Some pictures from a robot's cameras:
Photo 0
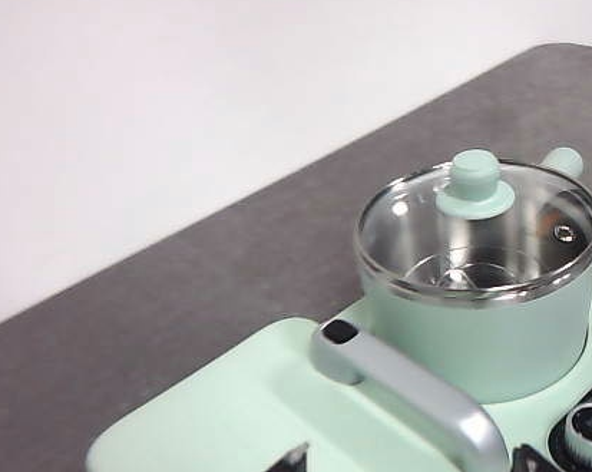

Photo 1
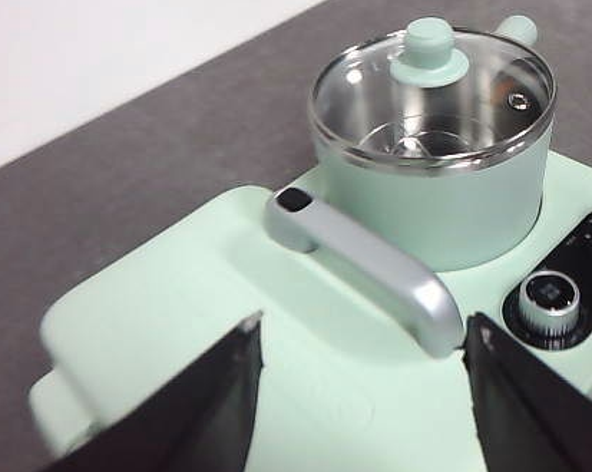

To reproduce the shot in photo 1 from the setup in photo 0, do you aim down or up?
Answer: Down
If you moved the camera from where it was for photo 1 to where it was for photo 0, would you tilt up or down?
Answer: Up
